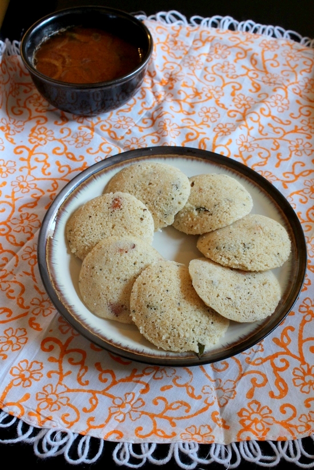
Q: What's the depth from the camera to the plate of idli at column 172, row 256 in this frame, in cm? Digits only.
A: 51.3
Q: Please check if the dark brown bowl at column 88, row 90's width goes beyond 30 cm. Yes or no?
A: no
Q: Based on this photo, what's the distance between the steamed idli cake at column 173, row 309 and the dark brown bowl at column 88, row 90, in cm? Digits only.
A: 23.3
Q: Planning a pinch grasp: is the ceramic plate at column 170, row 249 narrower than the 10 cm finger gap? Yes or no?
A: no
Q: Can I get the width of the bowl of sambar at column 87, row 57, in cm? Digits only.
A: 12.8
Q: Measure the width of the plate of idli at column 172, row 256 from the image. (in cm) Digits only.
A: 21.2
